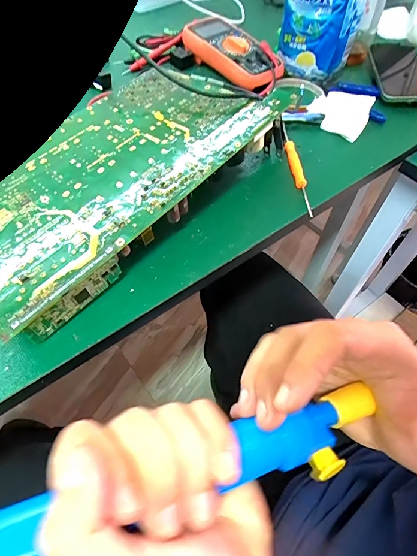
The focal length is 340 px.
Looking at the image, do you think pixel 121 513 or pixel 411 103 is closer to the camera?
pixel 121 513

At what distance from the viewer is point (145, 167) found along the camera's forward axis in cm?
33.4

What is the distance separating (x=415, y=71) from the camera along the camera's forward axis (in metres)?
0.551

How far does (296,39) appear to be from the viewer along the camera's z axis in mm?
505

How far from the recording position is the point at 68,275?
26.8 centimetres

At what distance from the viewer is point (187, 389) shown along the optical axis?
3.381 ft

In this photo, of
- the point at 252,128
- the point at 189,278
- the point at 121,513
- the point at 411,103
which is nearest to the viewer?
the point at 121,513

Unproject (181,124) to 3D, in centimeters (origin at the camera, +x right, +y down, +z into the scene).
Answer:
(-3.0, -16.6, 36.9)

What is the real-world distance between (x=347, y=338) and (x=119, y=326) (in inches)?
7.52

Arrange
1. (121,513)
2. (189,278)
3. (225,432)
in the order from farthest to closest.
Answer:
1. (189,278)
2. (225,432)
3. (121,513)

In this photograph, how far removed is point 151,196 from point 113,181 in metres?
0.046

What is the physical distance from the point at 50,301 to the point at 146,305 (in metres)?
0.078

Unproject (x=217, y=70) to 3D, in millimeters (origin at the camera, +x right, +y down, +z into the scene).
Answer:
(15, -330, 542)

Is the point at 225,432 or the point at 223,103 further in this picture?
the point at 223,103

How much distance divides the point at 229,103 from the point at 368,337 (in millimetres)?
315

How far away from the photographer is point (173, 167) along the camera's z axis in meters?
0.330

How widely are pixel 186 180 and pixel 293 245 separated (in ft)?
3.181

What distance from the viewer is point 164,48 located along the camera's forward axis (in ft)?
1.848

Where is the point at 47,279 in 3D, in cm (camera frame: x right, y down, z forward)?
(-12.7, 0.1, 26.8)

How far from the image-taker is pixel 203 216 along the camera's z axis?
1.185 ft

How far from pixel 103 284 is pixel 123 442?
0.573 ft

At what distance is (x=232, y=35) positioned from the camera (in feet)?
1.779

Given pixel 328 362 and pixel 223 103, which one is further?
pixel 223 103
